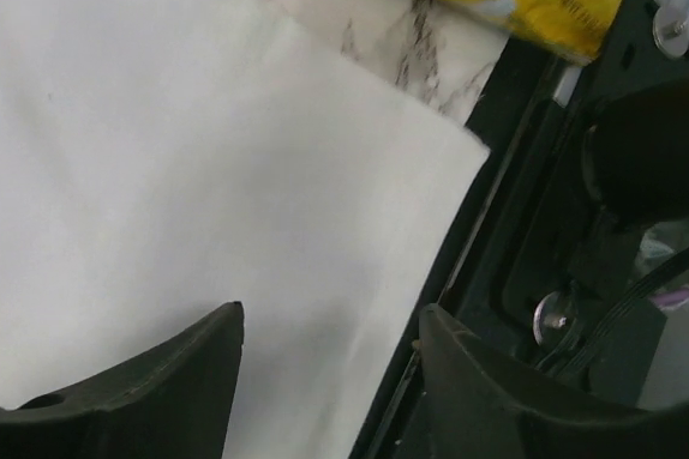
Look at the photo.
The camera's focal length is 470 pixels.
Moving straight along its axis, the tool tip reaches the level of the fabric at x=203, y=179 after 0.040 m.
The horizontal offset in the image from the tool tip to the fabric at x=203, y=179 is 0.043 m left.
